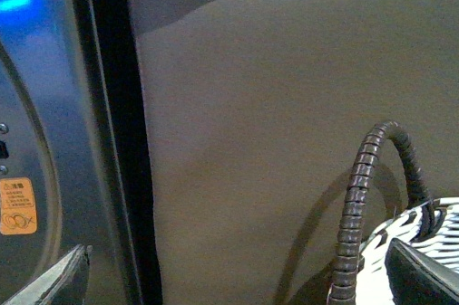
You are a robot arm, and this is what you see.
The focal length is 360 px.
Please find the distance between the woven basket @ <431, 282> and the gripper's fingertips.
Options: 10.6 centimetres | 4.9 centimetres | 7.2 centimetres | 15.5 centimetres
4.9 centimetres
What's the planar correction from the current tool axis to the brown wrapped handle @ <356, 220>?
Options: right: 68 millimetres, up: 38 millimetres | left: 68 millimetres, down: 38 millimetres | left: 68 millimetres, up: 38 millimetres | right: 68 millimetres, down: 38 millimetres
right: 68 millimetres, down: 38 millimetres
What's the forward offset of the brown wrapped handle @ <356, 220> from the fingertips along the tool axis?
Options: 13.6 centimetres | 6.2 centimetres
6.2 centimetres
